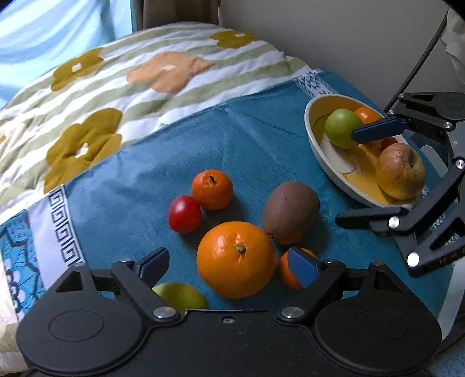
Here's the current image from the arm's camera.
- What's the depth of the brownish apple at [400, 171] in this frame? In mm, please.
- around 189 mm
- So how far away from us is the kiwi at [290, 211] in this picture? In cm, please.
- around 18 cm
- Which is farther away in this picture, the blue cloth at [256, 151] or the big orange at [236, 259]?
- the blue cloth
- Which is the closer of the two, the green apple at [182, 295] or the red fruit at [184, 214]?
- the green apple
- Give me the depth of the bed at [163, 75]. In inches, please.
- around 24 in
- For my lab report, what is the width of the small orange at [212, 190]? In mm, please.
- around 39 mm
